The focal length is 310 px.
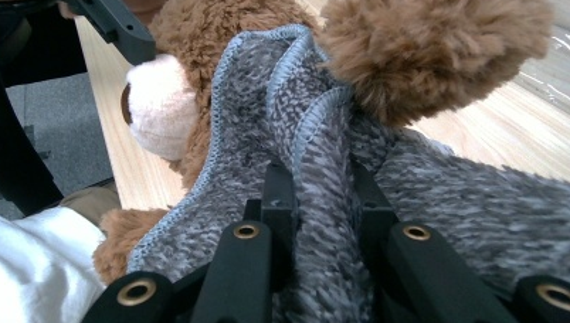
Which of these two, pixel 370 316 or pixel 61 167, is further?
pixel 61 167

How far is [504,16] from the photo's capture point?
83mm

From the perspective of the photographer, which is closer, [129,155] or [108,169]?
[129,155]

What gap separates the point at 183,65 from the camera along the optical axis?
16.7 cm

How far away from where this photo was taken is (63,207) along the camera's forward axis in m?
0.32

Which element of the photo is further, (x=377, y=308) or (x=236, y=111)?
(x=236, y=111)

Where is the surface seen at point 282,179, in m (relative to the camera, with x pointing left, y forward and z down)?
(0.001, 0.090, 0.005)

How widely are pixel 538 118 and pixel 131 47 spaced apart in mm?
292

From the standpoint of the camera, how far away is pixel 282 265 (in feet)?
0.25

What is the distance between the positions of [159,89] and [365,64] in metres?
0.11

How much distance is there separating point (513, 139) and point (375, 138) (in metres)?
0.19

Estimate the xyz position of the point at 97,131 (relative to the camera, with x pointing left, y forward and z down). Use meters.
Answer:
(0.772, 1.251, -0.125)

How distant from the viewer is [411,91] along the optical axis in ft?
0.30

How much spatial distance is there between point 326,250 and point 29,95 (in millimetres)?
1851

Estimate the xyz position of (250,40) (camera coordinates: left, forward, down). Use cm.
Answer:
(1.5, 13.2, -5.2)

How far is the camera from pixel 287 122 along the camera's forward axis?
0.10 m

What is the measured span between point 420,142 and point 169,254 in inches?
3.76

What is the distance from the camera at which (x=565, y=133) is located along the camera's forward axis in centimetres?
23.2

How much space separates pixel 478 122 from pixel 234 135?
21.0 cm

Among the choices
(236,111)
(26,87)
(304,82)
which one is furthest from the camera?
(26,87)

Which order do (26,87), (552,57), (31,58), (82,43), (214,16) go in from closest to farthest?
(214,16), (552,57), (82,43), (31,58), (26,87)

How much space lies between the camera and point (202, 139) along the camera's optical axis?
0.548 ft

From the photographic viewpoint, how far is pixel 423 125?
24.9 cm
